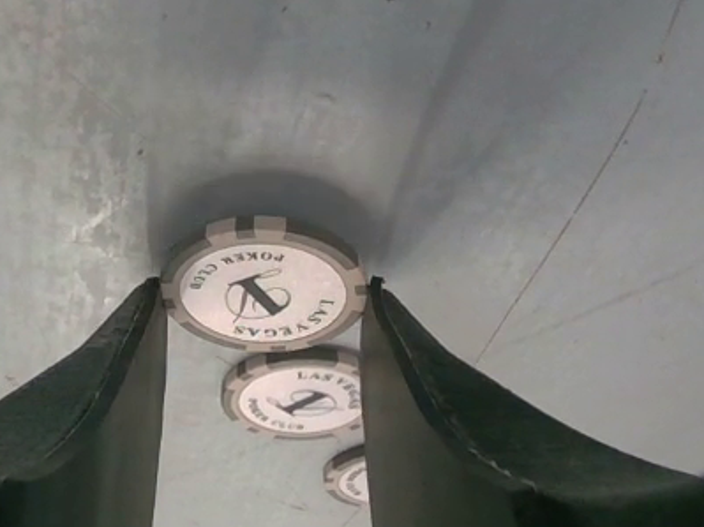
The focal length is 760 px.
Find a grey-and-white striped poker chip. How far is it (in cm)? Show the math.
Pixel: (263, 277)
Endpoints: (163, 284), (366, 284)
Apparent size = 366 − 163 = 203 px
True size ≈ 3.9 cm
Depth = focal length × true size ÷ apparent size = 760 × 3.9 ÷ 203 = 14.6 cm
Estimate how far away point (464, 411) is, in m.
0.085
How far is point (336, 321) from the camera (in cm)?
15.3
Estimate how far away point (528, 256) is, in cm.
15.2
